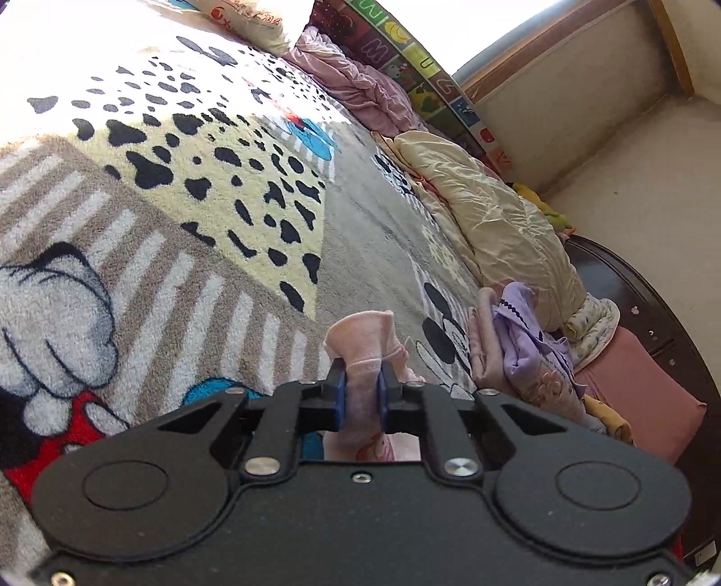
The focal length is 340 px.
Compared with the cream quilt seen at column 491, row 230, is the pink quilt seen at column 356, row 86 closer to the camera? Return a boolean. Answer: false
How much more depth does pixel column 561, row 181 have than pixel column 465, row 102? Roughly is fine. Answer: 31 centimetres
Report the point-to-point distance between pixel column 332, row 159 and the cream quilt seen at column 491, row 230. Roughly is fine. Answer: 51 centimetres
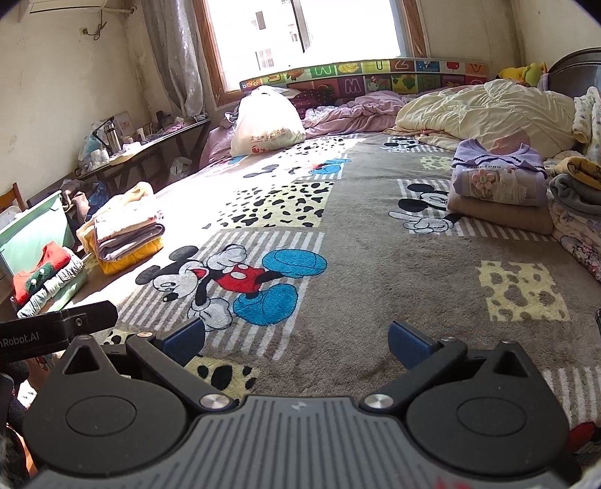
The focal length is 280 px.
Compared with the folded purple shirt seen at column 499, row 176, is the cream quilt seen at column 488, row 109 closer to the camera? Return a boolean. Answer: false
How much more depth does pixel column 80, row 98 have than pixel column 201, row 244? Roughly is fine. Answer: 74 centimetres
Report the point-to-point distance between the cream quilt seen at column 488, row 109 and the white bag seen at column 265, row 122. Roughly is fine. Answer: 100 centimetres
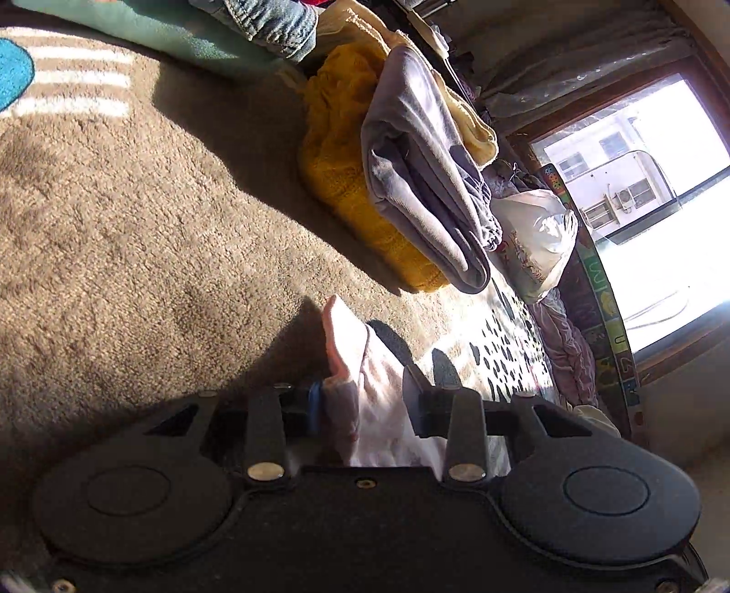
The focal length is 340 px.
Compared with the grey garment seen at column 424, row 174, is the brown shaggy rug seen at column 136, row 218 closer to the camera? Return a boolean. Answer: true
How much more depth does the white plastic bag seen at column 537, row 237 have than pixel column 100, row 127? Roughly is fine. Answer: 93 centimetres
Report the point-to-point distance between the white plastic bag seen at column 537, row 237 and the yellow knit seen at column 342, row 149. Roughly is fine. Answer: 103 centimetres
